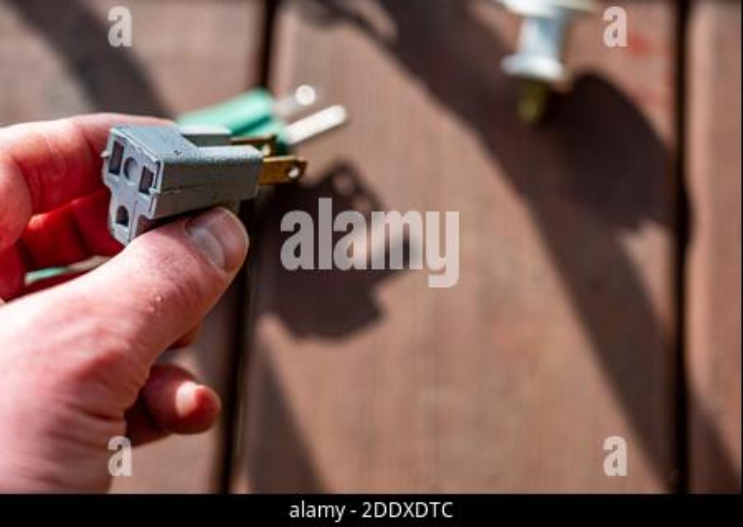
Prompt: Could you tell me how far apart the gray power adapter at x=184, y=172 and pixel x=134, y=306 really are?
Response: 32 mm

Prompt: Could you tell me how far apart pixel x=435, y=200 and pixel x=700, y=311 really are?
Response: 86 mm

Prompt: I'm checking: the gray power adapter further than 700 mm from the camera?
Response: No

